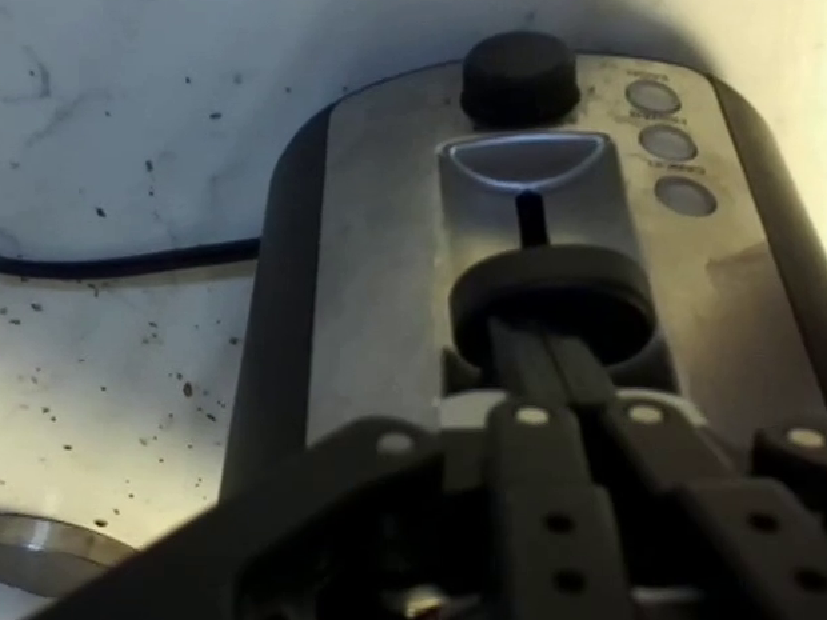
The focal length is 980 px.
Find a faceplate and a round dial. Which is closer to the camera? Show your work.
Faceplate: at (382, 271), depth ~ 20.9 cm
Round dial: at (520, 76), depth ~ 23.2 cm
Comparison: 20.9 < 23.2
Closer: faceplate
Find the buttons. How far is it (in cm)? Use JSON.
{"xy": [668, 143], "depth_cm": 23.1}
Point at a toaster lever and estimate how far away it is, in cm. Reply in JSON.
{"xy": [556, 264], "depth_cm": 18.1}
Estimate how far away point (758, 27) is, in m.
0.273
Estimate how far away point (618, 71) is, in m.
0.254
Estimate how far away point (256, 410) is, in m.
0.201
